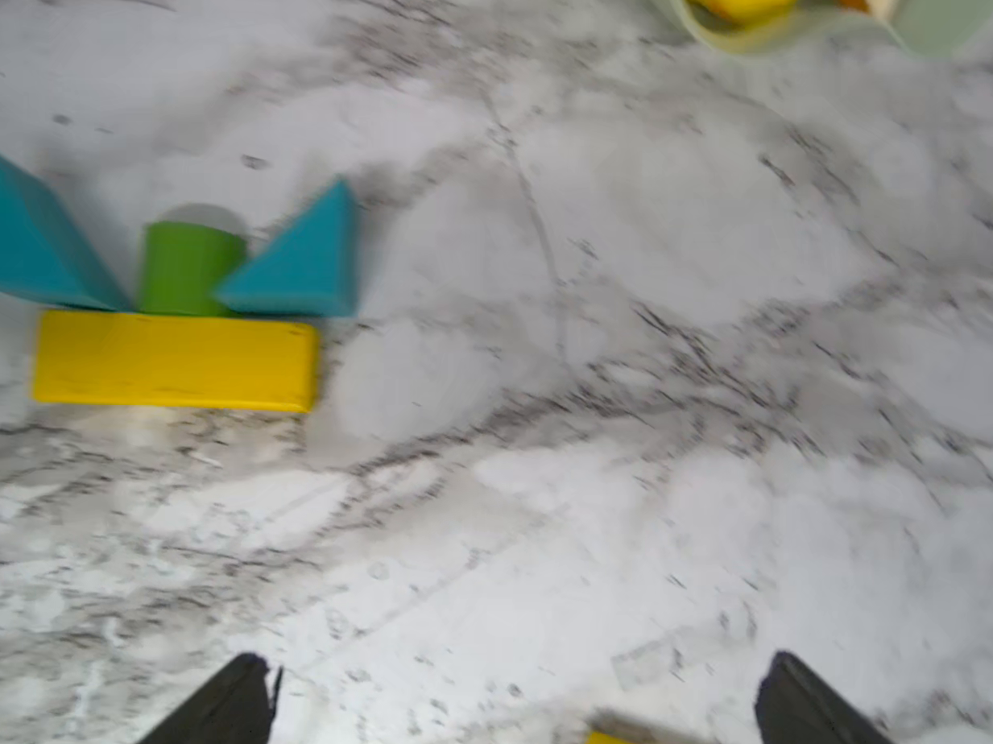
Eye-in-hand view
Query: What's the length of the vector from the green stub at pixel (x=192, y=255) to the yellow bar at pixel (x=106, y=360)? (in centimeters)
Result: ~4.4 centimetres
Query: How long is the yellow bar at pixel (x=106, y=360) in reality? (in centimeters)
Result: ~9.3 centimetres
